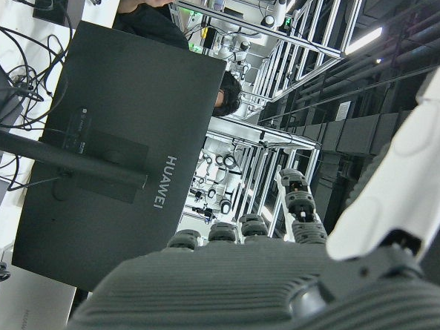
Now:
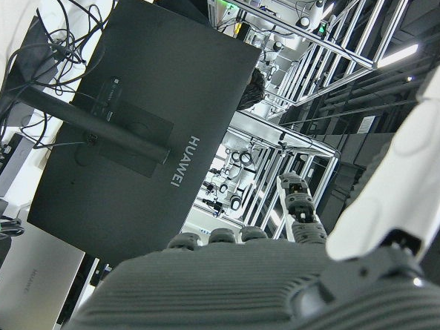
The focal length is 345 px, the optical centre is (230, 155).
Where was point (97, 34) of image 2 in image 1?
[60, 63]
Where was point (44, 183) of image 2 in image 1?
[25, 223]
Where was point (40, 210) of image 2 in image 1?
[23, 250]
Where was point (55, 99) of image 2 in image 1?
[23, 139]
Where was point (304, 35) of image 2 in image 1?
[270, 33]
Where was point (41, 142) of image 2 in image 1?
[16, 180]
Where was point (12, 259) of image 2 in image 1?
[3, 303]
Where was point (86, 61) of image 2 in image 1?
[51, 94]
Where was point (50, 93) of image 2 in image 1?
[18, 133]
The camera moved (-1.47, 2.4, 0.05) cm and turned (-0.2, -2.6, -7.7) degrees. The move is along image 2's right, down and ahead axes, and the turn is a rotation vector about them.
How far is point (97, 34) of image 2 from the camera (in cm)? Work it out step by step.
Match in image 1: (60, 63)
Lens distortion: small
Without the rotation = (60, 63) rotated by (0.2, 2.6, 7.7) degrees = (92, 43)
Disparity in y = 43 − 34 = 9 px, too small to triangulate
Depth ≈ 88.2 cm
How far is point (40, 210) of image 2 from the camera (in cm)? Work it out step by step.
Match in image 1: (23, 250)
Lens distortion: small
Without the rotation = (23, 250) rotated by (0.2, 2.6, 7.7) degrees = (34, 219)
Disparity in y = 219 − 210 = 9 px, too small to triangulate
Depth ≈ 72.5 cm
